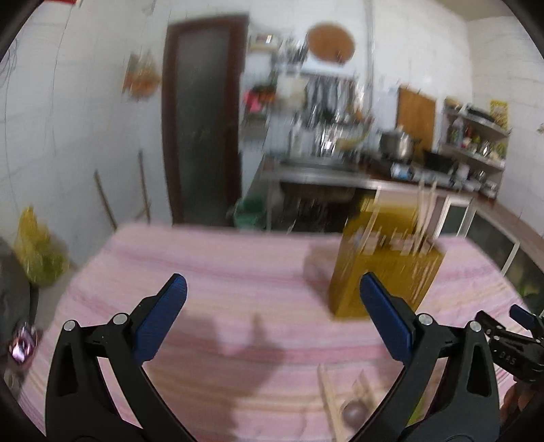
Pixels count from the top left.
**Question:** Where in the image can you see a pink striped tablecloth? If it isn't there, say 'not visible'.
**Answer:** (221, 272)

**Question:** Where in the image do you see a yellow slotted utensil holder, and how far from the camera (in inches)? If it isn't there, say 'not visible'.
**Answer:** (384, 262), 8.9 inches

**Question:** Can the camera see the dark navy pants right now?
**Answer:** Nope.

